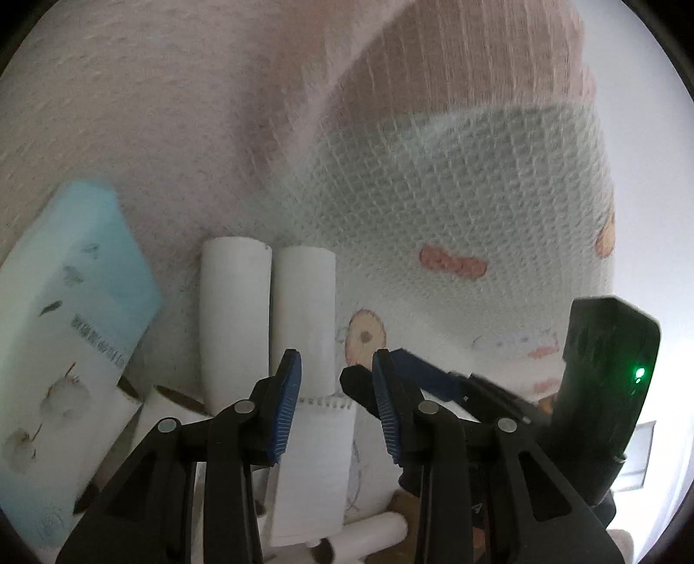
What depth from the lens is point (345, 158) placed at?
0.16m

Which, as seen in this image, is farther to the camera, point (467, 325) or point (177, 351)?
point (467, 325)

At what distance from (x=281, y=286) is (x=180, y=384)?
98 mm

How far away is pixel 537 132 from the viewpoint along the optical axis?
0.10 m

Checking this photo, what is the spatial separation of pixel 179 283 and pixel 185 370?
2.23 inches

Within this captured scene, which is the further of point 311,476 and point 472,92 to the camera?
point 311,476

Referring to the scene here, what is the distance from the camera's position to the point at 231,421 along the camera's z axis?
0.229 ft

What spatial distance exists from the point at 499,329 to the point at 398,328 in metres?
0.14

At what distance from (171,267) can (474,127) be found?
0.20 m

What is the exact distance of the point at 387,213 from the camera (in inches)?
7.79

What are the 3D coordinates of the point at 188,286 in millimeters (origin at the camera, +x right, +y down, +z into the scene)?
(-102, -4, 153)

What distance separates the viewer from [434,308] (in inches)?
11.63

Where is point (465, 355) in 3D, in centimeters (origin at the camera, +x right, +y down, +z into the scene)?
(19.1, 10.0, 38.0)

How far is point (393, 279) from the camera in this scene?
26.7cm

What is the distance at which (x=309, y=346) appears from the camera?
0.18 m

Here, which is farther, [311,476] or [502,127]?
[311,476]

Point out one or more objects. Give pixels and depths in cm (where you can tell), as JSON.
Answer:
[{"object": "pack", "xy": [65, 326]}, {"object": "notepad", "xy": [317, 469], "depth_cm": 18.4}]

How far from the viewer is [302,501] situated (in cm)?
16.6
